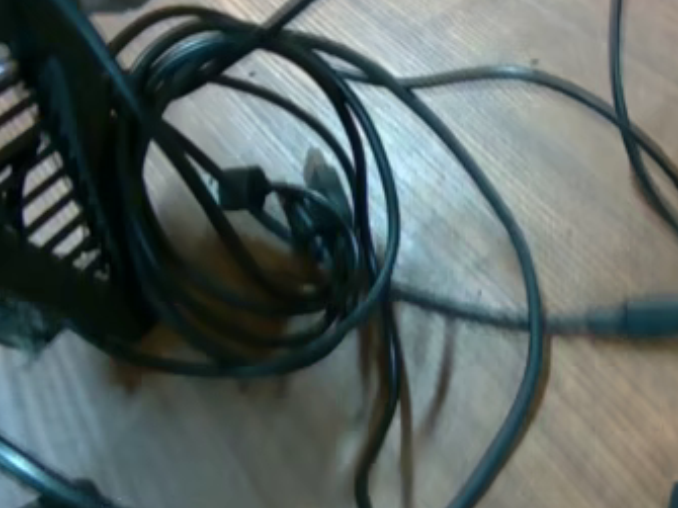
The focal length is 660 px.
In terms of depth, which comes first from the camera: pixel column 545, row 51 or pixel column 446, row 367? Pixel column 446, row 367
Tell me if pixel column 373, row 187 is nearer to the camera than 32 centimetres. Yes
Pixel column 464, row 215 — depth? 22.5 centimetres
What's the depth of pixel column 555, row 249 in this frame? 21.1 centimetres
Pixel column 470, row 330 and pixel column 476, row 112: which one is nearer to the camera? Pixel column 470, row 330
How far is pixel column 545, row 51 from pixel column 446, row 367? 13.6 centimetres
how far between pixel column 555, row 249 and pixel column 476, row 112 6.6 centimetres
